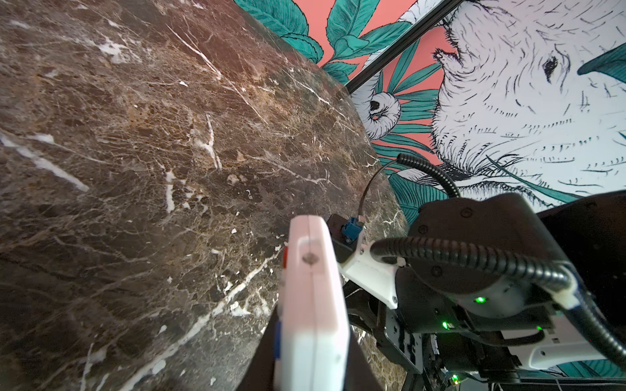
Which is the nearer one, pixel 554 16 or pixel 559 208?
pixel 559 208

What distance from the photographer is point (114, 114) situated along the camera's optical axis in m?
0.19

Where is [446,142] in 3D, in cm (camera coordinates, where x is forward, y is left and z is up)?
(70.9, -45.4, 13.9)

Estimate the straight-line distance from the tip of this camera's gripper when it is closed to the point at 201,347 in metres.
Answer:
0.13

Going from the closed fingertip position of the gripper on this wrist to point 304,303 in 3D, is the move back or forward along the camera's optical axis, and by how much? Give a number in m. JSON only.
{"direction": "back", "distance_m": 0.037}

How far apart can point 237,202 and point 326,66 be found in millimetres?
667

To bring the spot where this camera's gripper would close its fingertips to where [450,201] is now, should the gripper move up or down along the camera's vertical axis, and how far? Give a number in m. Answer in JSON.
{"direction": "up", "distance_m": 0.043}

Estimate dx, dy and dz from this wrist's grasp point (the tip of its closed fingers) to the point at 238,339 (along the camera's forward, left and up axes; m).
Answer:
(0.098, 0.059, -0.073)

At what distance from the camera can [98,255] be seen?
149mm

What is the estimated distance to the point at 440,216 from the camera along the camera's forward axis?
0.15 metres

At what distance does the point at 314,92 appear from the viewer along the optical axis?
0.57 m

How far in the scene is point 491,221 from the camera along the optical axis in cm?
12.5

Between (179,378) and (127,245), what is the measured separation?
9.6 cm

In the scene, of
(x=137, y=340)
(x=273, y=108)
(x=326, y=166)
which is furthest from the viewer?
(x=326, y=166)

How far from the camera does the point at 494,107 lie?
63.5 centimetres

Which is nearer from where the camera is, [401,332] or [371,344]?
[401,332]

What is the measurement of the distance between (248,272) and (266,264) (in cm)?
2.5

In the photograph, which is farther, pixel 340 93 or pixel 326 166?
pixel 340 93

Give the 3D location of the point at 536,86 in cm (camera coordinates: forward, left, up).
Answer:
(58.3, -61.4, 25.3)

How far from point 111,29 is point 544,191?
2.996ft

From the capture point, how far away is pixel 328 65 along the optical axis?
75.7 centimetres

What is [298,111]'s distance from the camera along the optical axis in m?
0.46

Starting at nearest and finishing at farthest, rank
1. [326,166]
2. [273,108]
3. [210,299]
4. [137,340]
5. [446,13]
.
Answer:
[137,340] → [210,299] → [273,108] → [326,166] → [446,13]

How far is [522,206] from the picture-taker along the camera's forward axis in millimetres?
121

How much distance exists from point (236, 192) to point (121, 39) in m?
0.19

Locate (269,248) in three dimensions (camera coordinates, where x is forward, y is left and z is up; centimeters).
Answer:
(25.8, 4.4, -6.6)

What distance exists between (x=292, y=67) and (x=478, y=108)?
1.864ft
